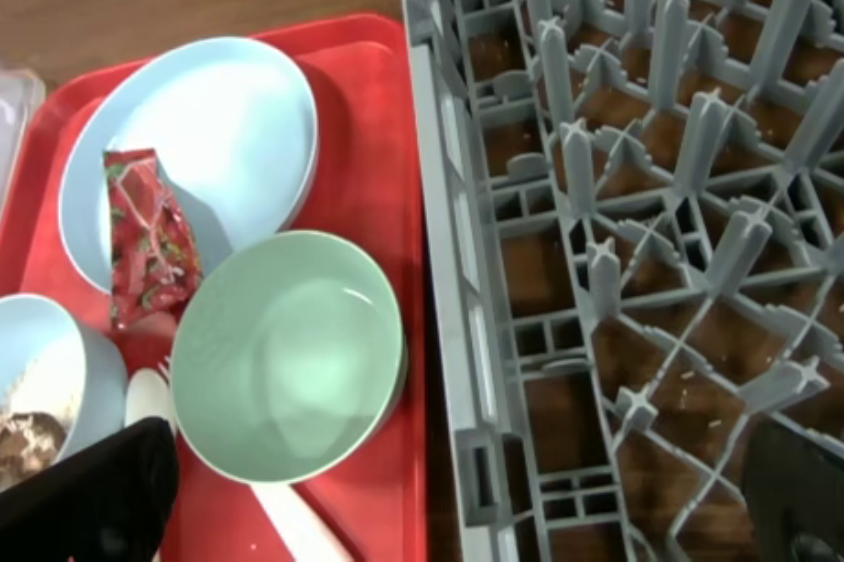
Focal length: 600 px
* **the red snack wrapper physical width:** 4.7 cm
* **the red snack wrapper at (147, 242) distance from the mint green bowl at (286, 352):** 10.7 cm
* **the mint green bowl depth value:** 32.4 cm
